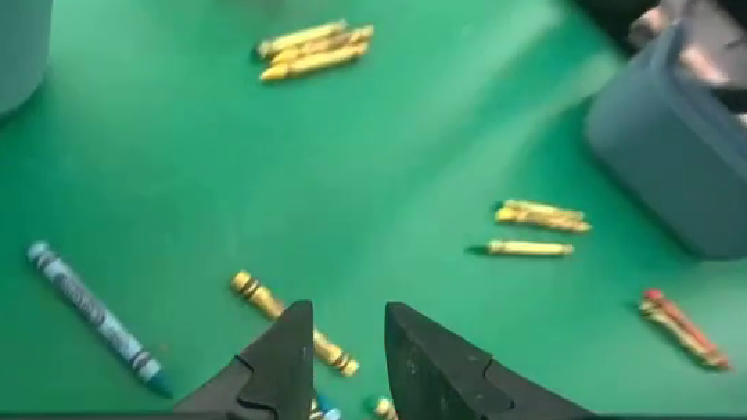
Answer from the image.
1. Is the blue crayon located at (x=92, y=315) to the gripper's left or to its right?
It's left for the blue crayon located at (x=92, y=315).
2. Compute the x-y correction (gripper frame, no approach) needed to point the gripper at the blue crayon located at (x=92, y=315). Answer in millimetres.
Aligning the claw with the blue crayon located at (x=92, y=315) in the gripper's frame takes 107 mm to the left and 43 mm down.
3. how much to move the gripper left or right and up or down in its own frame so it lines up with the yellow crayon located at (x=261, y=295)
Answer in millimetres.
It's 35 mm to the left and 48 mm down.
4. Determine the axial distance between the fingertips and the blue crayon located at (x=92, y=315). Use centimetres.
Approximately 7.9 cm.
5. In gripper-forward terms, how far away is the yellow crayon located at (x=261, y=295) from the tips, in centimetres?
The yellow crayon located at (x=261, y=295): 10.8 cm.
